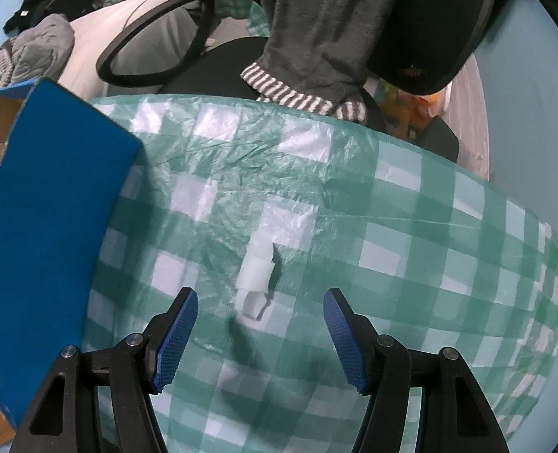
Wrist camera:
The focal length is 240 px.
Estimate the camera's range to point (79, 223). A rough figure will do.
It's about 133 mm away.
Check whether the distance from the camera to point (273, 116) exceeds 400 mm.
no
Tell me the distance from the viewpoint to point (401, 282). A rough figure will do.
I'd say 147 mm.
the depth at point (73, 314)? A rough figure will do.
It's about 143 mm away.
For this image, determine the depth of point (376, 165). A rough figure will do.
It's roughly 155 mm from the lens.
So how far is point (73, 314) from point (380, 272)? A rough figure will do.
Straight line: 250 mm.
